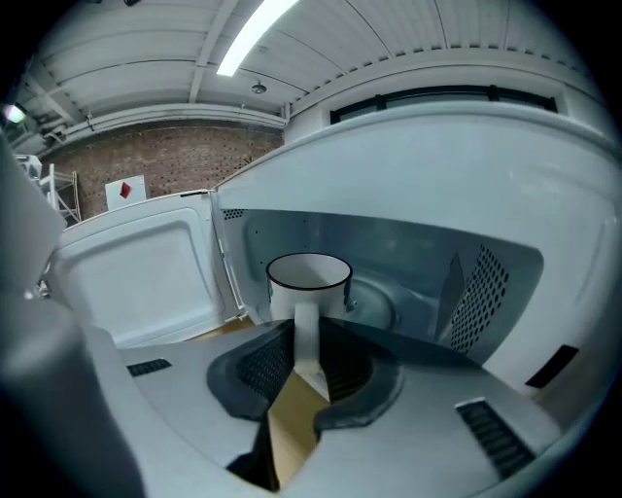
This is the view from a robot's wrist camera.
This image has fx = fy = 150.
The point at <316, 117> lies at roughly 7.1 feet from the camera.
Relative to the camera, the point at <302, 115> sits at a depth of 7.7 feet.
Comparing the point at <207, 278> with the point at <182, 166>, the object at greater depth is the point at <182, 166>.
